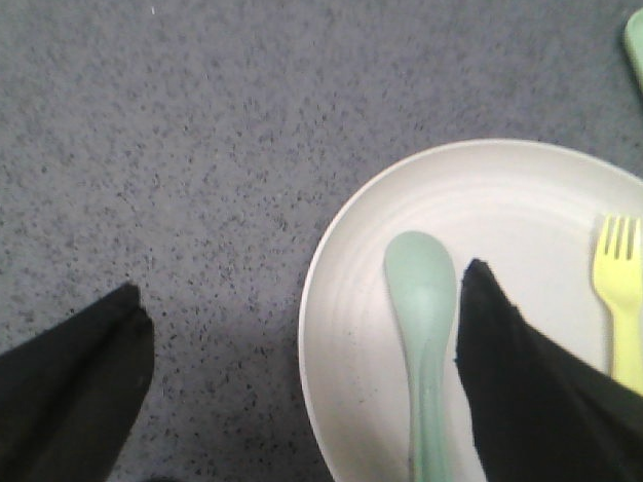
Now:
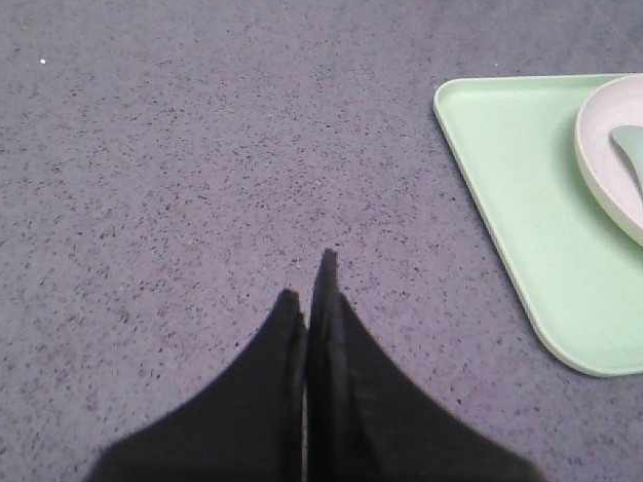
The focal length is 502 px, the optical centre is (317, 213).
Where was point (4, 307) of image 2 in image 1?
[170, 200]
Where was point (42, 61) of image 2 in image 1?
out of view
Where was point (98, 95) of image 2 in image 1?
out of view
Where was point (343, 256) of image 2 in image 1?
hidden
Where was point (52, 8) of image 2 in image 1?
out of view
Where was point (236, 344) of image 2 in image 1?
hidden
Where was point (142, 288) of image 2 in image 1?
[298, 200]
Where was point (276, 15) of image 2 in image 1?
out of view
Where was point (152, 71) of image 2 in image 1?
out of view
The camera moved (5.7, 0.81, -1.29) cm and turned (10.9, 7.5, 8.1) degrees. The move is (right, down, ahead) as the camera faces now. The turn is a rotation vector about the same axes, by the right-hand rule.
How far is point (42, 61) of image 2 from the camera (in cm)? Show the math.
Same point in image 1: out of view, so can't triangulate
Depth ≈ 43.1 cm
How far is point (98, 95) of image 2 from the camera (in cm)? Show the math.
Same point in image 1: out of view, so can't triangulate
Depth ≈ 40.8 cm
